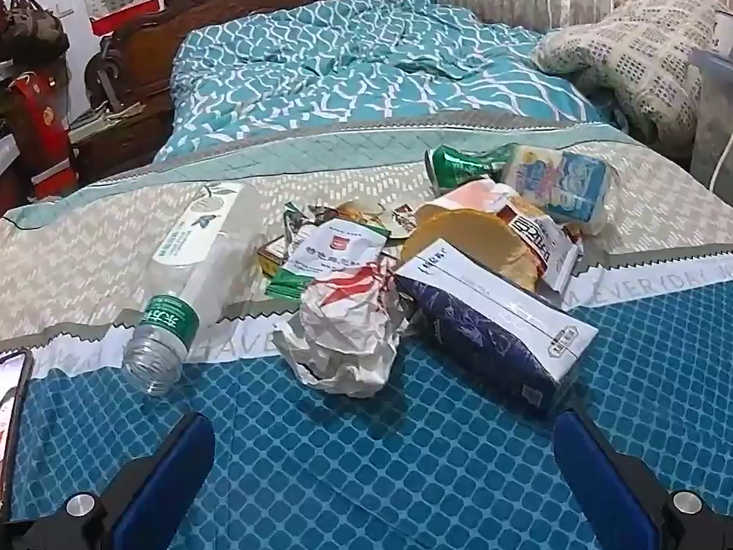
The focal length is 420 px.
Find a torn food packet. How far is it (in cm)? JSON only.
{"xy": [338, 346], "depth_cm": 22.7}
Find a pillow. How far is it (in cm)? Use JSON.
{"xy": [638, 52], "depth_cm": 62.2}
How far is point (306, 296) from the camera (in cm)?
23.6
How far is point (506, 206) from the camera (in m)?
0.322
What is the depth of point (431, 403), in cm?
24.6
